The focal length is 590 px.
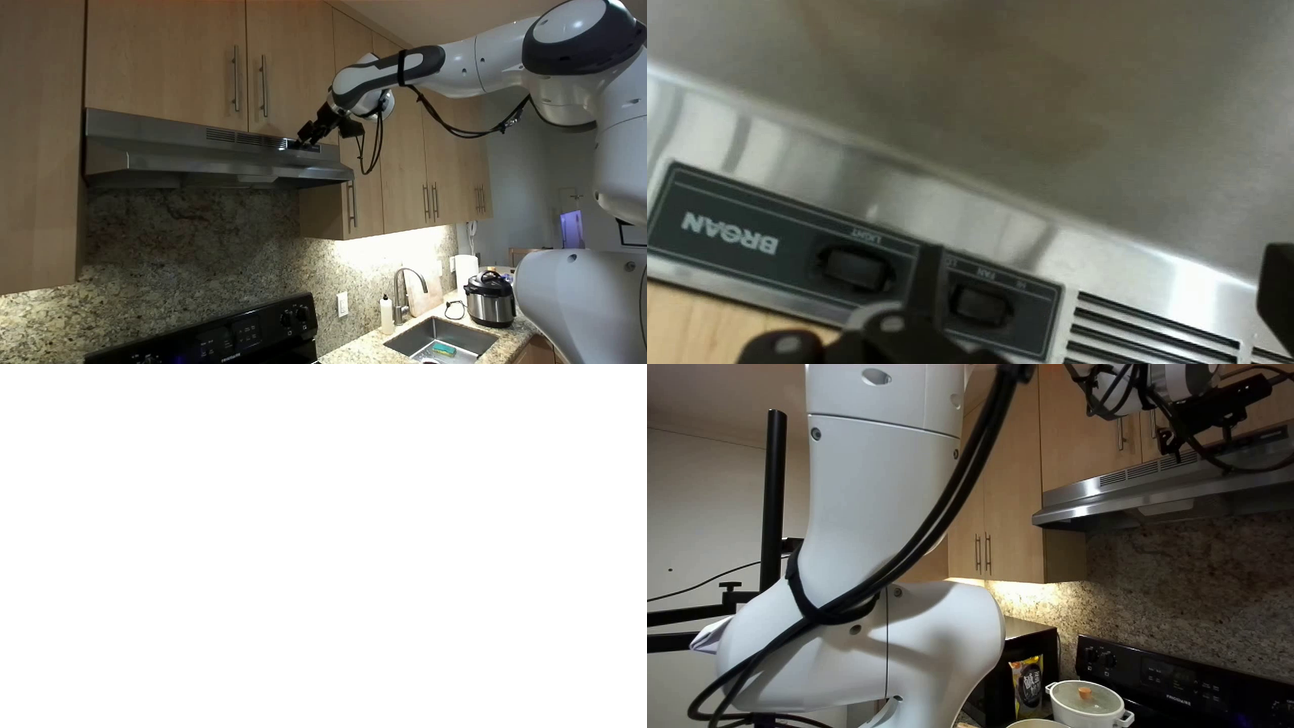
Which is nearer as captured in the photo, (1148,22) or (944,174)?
(1148,22)

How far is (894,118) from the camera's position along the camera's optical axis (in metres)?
0.20

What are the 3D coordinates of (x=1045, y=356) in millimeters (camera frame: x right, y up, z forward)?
(29, -67, 219)

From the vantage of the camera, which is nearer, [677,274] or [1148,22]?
[1148,22]

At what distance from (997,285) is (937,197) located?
0.131 feet

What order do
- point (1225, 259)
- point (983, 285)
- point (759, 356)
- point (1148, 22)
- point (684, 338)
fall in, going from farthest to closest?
1. point (1225, 259)
2. point (983, 285)
3. point (684, 338)
4. point (1148, 22)
5. point (759, 356)

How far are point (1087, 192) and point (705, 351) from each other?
0.14 m

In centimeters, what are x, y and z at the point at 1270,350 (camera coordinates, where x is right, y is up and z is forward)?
(13.3, -7.5, 25.0)

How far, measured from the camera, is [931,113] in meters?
0.19

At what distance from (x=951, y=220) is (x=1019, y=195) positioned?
0.092 feet

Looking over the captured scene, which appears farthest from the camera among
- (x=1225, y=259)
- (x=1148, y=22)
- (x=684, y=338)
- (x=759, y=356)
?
(x=1225, y=259)

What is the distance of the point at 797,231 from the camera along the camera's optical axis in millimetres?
201

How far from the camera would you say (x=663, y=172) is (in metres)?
0.19

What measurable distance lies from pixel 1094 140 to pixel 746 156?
0.12 m

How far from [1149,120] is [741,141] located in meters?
0.13

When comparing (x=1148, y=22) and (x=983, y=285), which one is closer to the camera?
(x=1148, y=22)

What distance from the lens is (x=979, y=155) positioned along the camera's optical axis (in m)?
0.21

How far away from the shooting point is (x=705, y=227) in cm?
19.4

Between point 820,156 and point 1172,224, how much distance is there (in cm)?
13.4

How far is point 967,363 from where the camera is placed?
0.312ft

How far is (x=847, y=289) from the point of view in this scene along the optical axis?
20.3cm

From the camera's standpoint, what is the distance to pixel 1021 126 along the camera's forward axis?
19.0 centimetres

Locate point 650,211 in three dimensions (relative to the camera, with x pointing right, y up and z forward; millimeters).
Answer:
(-101, -9, 190)
